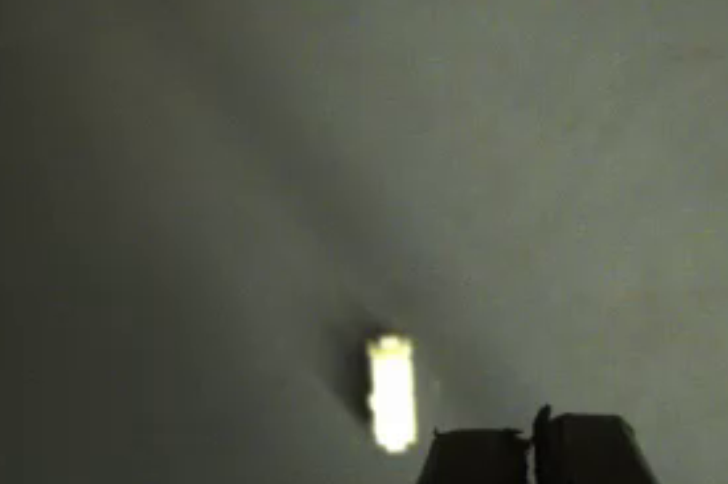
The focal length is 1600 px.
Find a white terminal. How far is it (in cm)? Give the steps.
Position in the image: (393, 405)
Endpoints: (387, 334), (396, 453)
Size in the image = sqrt((396 - 387)**2 + (453 - 334)**2) = 119 px
Actual size ~ 2.7 cm
Distance from the camera = focal length * actual size / size in the image = 1600 * 2.7 / 119 = 36.3 cm
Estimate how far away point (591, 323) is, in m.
0.380
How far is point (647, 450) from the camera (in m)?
0.388
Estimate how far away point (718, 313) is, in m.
0.386
